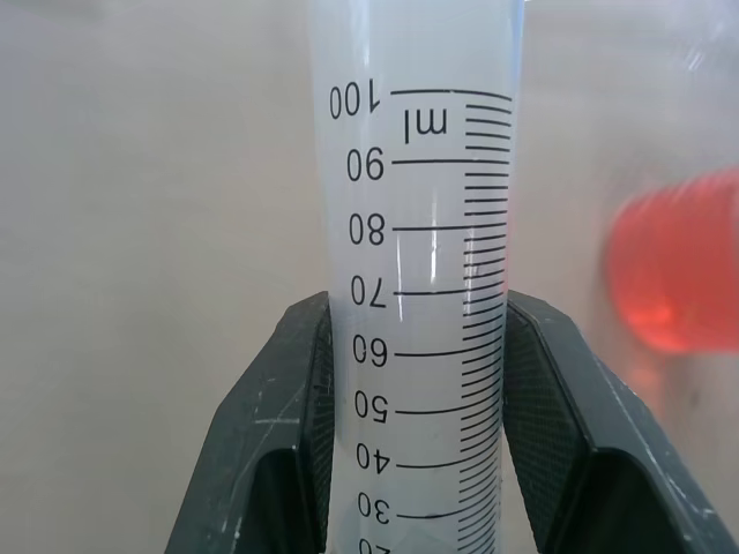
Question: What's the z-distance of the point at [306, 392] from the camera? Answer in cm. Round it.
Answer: Somewhere near 7 cm.

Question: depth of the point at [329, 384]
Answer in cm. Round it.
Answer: Around 8 cm.

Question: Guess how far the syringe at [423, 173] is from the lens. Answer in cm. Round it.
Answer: Close to 7 cm.

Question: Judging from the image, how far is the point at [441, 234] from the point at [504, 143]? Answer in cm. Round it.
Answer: About 2 cm.

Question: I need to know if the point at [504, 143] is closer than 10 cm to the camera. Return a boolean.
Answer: True

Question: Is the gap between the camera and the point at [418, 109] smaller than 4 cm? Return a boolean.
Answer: False

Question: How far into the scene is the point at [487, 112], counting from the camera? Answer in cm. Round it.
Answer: It's roughly 8 cm from the lens.

